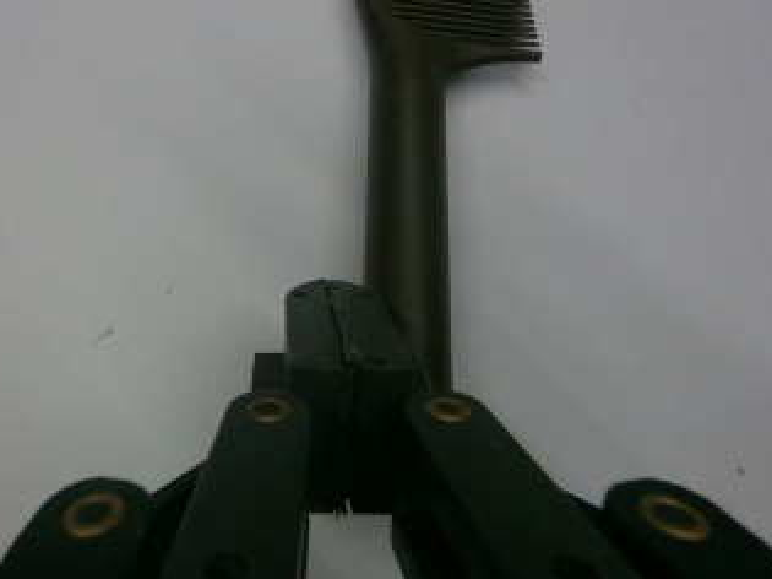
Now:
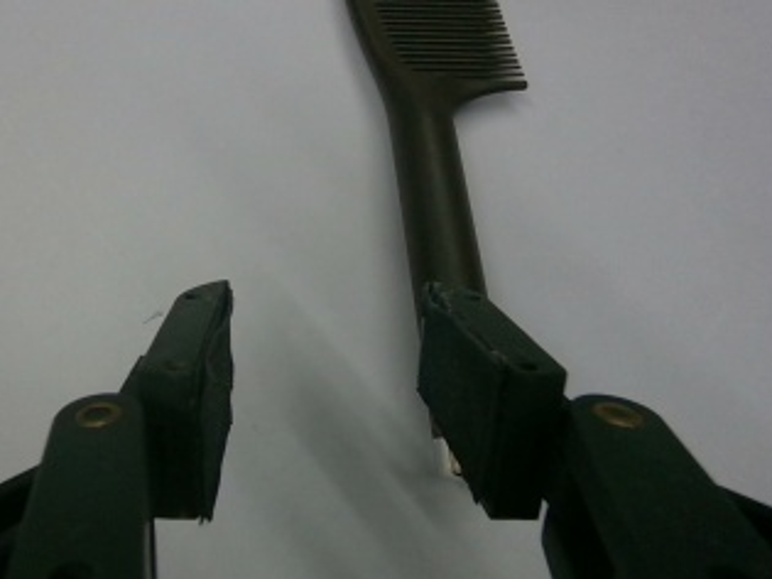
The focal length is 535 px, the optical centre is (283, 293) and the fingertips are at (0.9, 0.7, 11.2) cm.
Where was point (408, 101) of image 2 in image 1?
[391, 59]
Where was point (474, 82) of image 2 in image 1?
[478, 46]
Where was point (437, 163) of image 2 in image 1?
[413, 130]
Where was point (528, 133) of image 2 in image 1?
[539, 107]
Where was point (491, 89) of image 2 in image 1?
[498, 57]
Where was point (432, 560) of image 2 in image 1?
out of view
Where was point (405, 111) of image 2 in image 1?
[387, 70]
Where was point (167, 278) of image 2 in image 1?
[113, 291]
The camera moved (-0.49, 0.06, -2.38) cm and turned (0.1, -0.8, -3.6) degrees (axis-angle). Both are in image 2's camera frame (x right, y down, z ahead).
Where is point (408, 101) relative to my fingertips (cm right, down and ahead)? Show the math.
Match in image 1: (391, 59)
Lens distortion: small
Corrected for the turn = (391, 59) rotated by (-0.1, 0.8, 3.6) degrees = (413, 67)
Disparity in y = 67 - 101 = -34 px
Pixels from centre = 67 - 293 = -226 px
Depth = (focal length · move down - pixels from centre · move ahead) / disparity = (535 · 0.06 - (-226) · (-2.38)) / (-34) = (32.1 - 537.88) / (-34) = -505.78 / (-34) = 14.9 cm
Right of the camera = (x - centre x) · depth / focal length = (408 - 283) · 14.9 / 535 = 3.5 cm
Down from the camera = (y - centre y) · depth / focal length = (101 - 293) · 14.9 / 535 = -5.3 cm
From the fingertips = (right, down, depth) - fingertips = (3.5, -5.3, 14.9) - (0.9, 0.7, 11.2) = (2.6, -6.0, 3.7) cm
Would closing now pinch that exact spot? no
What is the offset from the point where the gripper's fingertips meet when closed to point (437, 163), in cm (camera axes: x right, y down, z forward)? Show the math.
Match in image 1: (413, 130)
Lens distortion: small
Corrected for the turn = (413, 130) rotated by (-0.1, 0.8, 3.6) degrees = (431, 139)
Disparity in y = 139 - 163 = -24 px
Pixels from centre = 139 - 293 = -154 px
Depth = (focal length · move down - pixels from centre · move ahead) / disparity = (535 · 0.06 - (-154) · (-2.38)) / (-24) = (32.1 - 366.52) / (-24) = -334.42 / (-24) = 13.9 cm
Right of the camera = (x - centre x) · depth / focal length = (437 - 283) · 13.9 / 535 = 4.0 cm
Down from the camera = (y - centre y) · depth / focal length = (163 - 293) · 13.9 / 535 = -3.4 cm
From the fingertips = (right, down, depth) - fingertips = (4.0, -3.4, 13.9) - (0.9, 0.7, 11.2) = (3.1, -4.1, 2.7) cm
Would closing now pinch that exact spot? no
